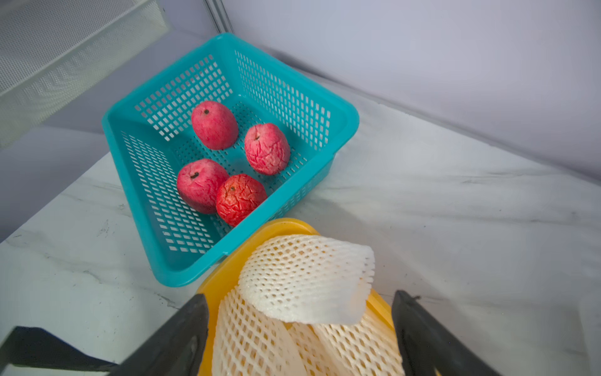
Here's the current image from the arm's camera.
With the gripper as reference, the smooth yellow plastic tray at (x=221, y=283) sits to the left.
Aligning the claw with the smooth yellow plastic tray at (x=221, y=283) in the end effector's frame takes 85 mm to the left and 110 mm down.
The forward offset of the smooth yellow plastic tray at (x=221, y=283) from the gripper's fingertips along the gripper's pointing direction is 101 mm.
